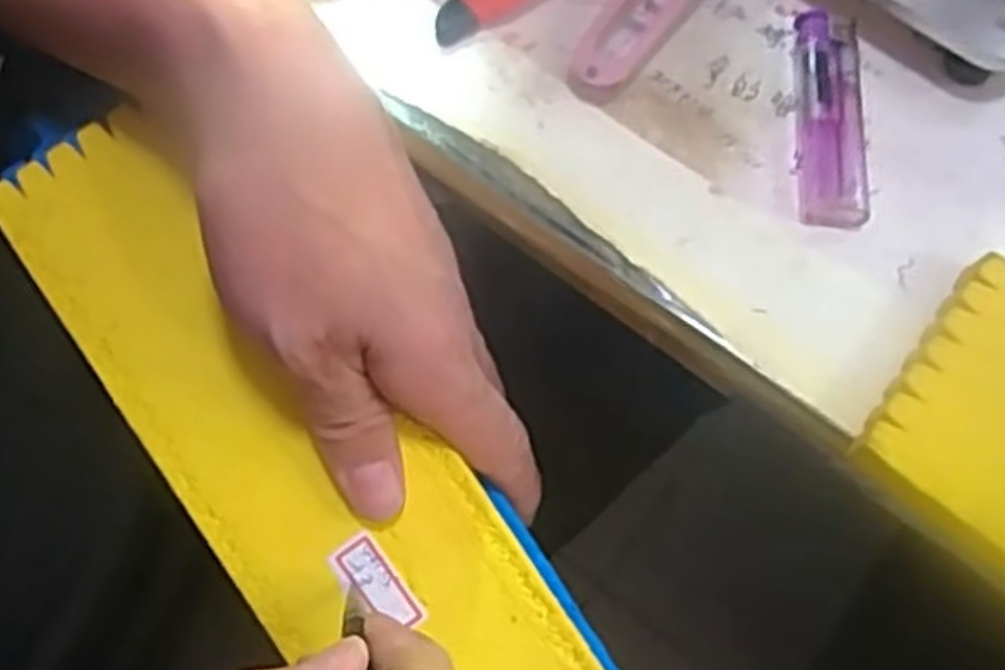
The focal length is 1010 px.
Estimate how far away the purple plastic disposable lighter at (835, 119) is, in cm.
31.5
